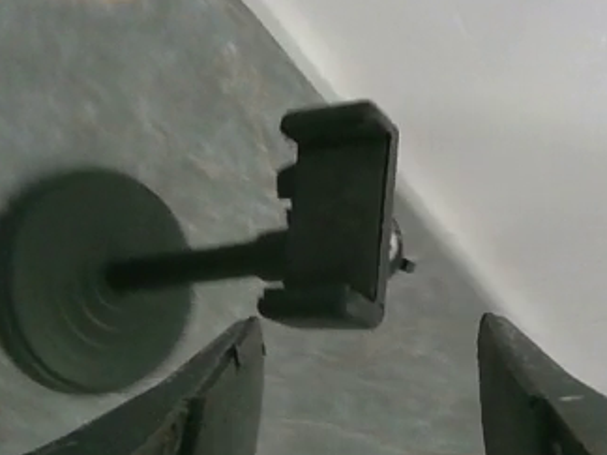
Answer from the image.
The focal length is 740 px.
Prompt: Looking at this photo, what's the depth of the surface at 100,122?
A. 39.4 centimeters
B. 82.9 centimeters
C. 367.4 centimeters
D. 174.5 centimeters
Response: A

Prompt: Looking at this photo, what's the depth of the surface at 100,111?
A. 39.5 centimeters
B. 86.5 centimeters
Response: A

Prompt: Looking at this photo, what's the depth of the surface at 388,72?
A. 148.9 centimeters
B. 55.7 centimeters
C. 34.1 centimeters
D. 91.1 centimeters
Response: B

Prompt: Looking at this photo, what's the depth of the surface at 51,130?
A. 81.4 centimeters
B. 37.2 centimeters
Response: B

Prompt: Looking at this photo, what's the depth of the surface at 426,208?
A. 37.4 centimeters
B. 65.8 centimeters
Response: B

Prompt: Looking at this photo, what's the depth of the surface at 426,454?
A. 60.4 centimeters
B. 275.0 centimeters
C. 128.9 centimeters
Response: A

